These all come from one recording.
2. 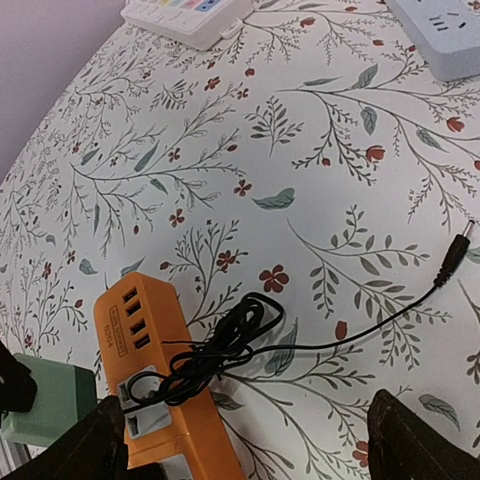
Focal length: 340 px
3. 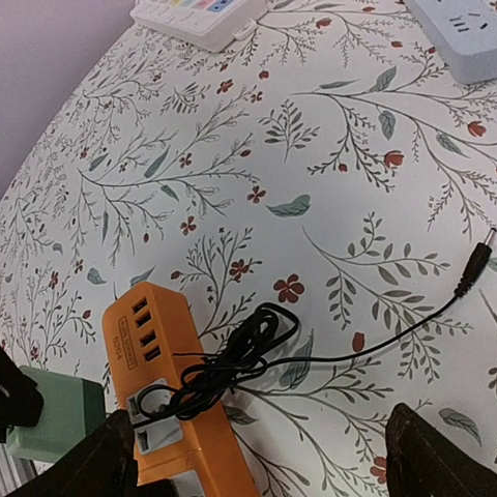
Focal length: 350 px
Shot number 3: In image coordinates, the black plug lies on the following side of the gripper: right.
